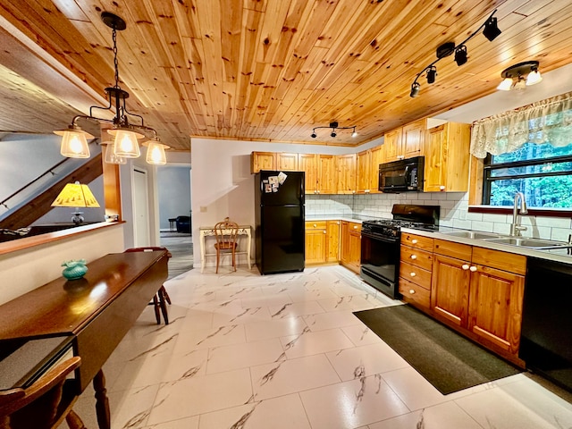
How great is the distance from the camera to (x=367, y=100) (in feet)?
9.53

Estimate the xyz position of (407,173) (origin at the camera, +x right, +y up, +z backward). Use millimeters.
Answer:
(1656, 556, -3309)

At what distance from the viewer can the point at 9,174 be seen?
496cm

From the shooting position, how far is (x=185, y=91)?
263cm

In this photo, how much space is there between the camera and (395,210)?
393 cm

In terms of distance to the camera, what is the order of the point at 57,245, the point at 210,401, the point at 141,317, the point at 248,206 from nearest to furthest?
the point at 210,401, the point at 57,245, the point at 141,317, the point at 248,206

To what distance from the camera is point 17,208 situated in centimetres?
477

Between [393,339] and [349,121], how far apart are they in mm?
2930

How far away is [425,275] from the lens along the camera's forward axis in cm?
273

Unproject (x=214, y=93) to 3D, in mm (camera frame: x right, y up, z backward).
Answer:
(-791, 1348, -2693)

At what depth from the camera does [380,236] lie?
3.39m

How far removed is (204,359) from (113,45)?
2589 millimetres

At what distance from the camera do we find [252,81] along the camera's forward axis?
7.98ft

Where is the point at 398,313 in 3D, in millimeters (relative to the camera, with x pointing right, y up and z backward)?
(1316, -1159, -2840)

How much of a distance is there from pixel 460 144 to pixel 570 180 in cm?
100

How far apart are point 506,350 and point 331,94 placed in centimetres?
287

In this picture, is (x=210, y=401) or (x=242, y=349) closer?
(x=210, y=401)

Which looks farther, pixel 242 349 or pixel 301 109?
pixel 301 109

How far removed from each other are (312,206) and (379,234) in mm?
1917

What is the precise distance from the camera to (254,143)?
4742mm

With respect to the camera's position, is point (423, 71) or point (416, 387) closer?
point (416, 387)

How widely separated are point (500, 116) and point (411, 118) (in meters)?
1.22

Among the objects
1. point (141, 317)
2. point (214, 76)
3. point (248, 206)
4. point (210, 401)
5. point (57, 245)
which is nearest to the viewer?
point (210, 401)
